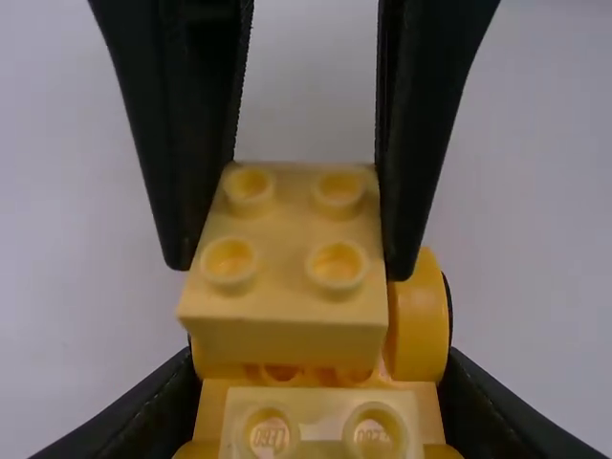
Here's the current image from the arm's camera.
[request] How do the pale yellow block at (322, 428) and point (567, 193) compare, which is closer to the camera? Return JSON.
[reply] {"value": "pale yellow block at (322, 428)"}
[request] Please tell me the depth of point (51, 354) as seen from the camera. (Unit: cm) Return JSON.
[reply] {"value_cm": 10.5}
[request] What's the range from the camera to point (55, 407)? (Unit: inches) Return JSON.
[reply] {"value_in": 3.8}
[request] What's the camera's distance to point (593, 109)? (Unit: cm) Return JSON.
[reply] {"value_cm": 17.3}
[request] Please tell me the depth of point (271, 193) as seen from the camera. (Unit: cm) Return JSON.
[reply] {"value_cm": 6.9}
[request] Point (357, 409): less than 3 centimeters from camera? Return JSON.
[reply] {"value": false}
